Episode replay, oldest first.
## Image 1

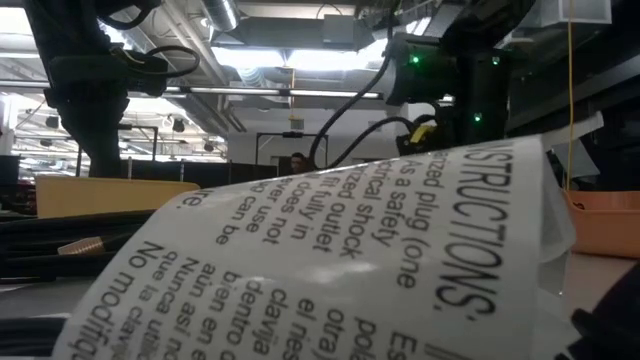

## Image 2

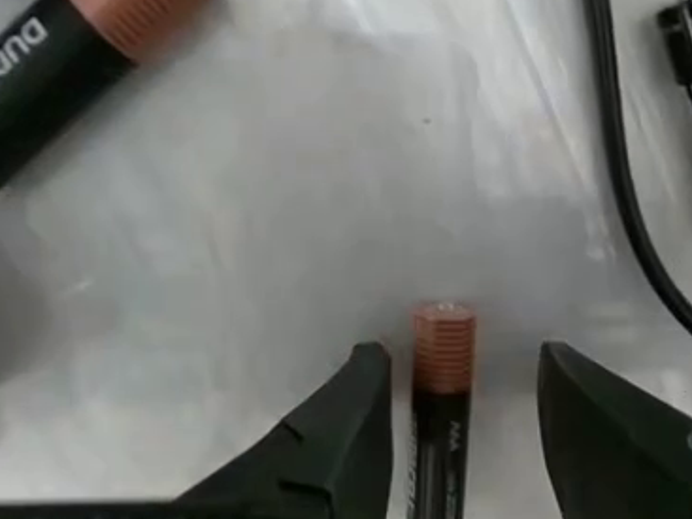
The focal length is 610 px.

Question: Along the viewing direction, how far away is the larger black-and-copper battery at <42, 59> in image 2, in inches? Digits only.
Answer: 3.7

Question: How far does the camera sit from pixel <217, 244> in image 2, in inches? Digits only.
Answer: 4.3

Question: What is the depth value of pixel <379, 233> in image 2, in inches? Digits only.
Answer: 4.2

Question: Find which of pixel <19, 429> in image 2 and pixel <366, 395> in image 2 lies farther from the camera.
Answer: pixel <19, 429> in image 2

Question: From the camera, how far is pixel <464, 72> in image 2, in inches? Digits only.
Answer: 4.0

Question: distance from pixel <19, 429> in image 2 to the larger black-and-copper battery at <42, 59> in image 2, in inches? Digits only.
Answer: 2.6

